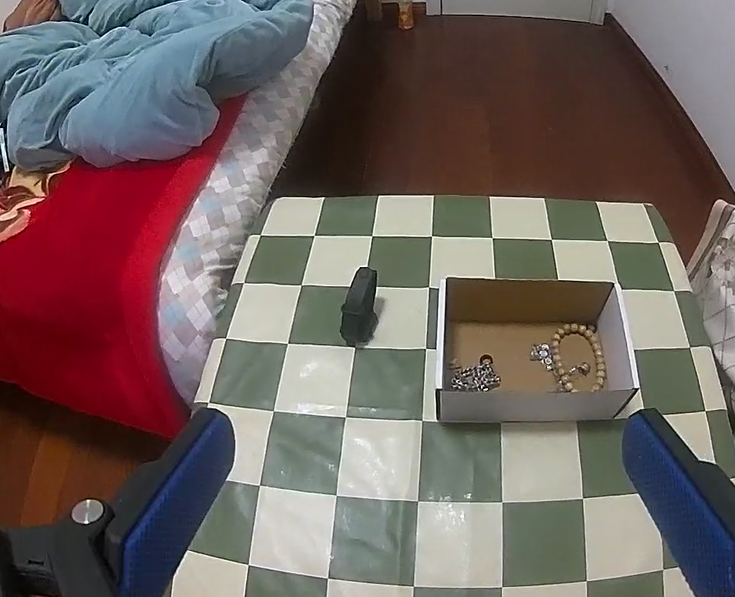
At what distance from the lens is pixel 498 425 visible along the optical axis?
0.430 m

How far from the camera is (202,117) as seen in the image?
0.649 metres

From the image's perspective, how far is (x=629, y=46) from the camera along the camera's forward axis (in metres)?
1.693

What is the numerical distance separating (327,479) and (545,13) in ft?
8.036

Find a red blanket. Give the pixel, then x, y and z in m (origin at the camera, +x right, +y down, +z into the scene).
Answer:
(24, 267), at (-0.531, -0.038, 0.581)

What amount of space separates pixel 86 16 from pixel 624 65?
6.964 ft

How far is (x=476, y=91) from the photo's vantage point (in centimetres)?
159.6

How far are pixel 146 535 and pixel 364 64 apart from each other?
2011mm

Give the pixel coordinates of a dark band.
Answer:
(360, 317)

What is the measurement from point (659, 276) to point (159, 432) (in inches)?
30.36

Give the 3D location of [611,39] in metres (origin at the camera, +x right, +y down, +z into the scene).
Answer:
(1.181, -1.291, 1.848)

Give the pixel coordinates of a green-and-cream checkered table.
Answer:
[408, 589]

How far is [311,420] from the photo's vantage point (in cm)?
45.9

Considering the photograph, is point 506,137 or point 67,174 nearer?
point 67,174

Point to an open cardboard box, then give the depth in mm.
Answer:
(535, 405), 393 mm

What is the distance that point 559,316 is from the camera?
1.555ft

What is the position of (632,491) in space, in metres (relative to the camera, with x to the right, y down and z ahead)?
(0.243, 0.187, 0.366)

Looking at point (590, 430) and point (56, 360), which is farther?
point (56, 360)

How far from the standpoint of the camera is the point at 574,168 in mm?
1294

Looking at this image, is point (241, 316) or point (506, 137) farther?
point (506, 137)

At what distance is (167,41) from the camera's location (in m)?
0.588

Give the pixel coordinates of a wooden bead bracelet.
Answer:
(577, 355)
